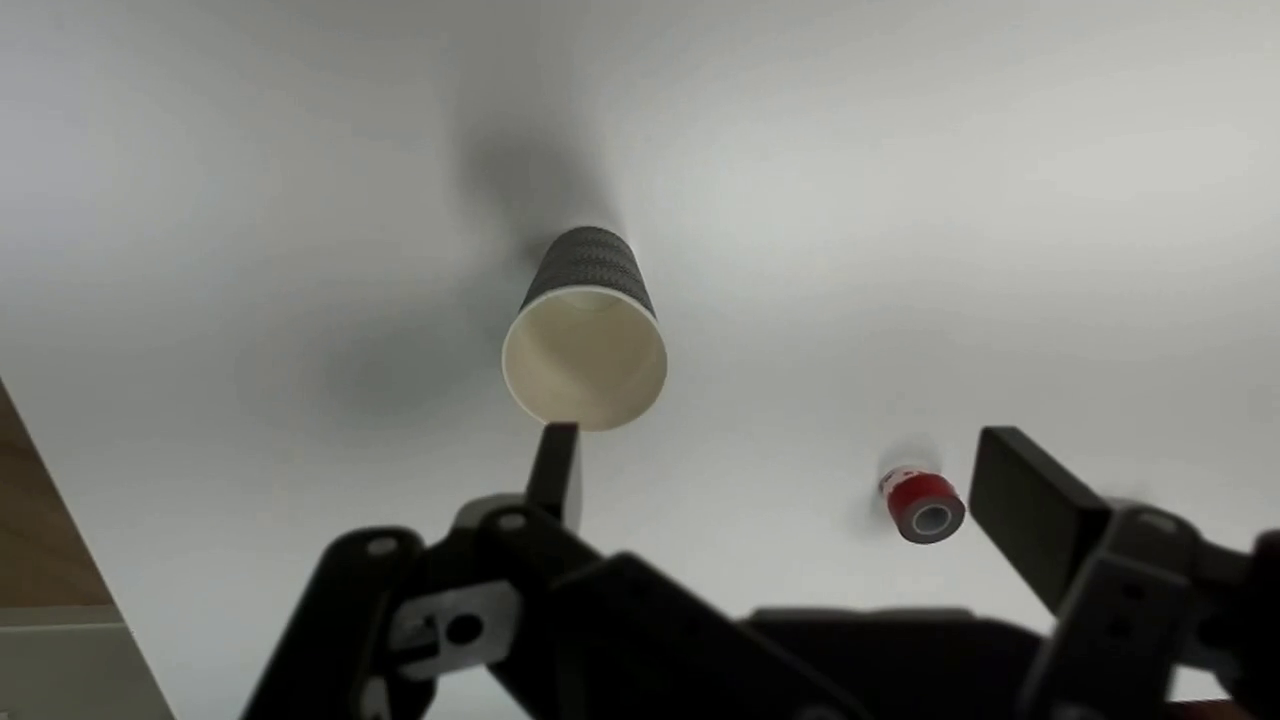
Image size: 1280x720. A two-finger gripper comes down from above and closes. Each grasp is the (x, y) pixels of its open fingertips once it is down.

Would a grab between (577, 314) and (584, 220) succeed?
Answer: Yes

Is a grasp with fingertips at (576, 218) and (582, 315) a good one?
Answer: Yes

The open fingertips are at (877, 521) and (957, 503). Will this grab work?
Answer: Yes

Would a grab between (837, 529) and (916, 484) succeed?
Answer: No

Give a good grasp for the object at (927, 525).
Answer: [[876, 514], [961, 474]]

